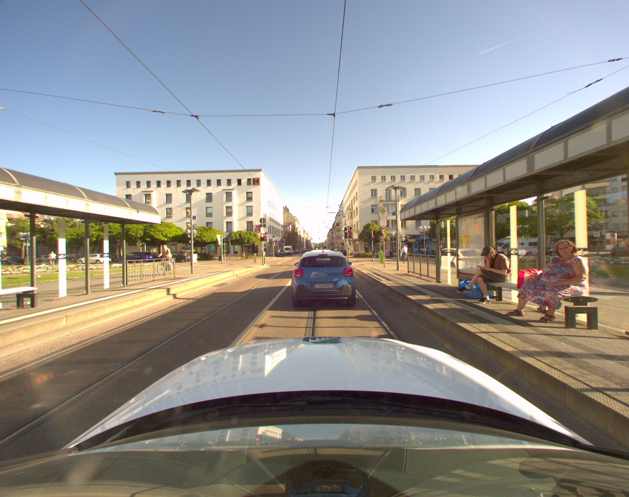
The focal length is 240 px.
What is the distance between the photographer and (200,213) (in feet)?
159

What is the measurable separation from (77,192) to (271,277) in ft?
28.4

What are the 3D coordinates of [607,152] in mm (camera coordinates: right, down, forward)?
(4096, -1323, 3340)

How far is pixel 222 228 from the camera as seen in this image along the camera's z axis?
48.5 metres

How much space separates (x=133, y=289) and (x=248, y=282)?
4.26 m

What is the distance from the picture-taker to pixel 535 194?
178 inches

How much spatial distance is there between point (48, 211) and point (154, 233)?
1369 inches

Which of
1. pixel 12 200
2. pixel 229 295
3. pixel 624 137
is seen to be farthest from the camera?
pixel 229 295

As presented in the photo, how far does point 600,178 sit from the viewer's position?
353 centimetres

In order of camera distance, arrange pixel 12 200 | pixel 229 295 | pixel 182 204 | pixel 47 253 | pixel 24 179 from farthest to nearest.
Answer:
pixel 47 253
pixel 182 204
pixel 229 295
pixel 24 179
pixel 12 200

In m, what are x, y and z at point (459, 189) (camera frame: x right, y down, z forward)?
(2.87, -1.15, 4.81)

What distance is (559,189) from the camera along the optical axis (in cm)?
414

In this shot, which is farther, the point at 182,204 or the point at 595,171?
the point at 182,204

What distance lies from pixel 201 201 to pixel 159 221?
44997 millimetres

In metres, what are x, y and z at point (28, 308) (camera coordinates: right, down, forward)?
(-6.66, 1.37, 5.39)

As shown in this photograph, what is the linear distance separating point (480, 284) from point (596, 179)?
2502mm

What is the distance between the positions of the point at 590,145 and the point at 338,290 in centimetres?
464

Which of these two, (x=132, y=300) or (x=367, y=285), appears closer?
(x=132, y=300)

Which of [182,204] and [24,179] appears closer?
[24,179]

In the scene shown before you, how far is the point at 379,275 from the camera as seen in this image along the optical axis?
10.0 meters

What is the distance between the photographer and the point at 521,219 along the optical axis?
3638 cm

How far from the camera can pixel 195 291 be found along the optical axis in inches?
348

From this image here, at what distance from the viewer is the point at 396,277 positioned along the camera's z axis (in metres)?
9.19
